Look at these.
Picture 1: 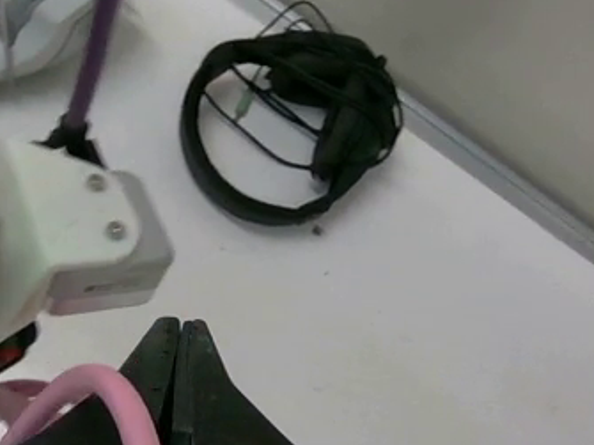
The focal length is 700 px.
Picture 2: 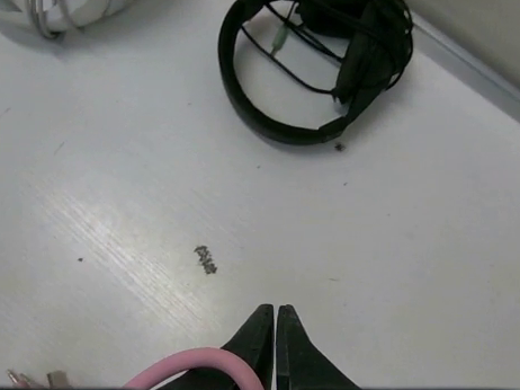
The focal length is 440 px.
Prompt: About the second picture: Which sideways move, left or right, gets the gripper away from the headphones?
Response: left

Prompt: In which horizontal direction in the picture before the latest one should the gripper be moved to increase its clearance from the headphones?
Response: right

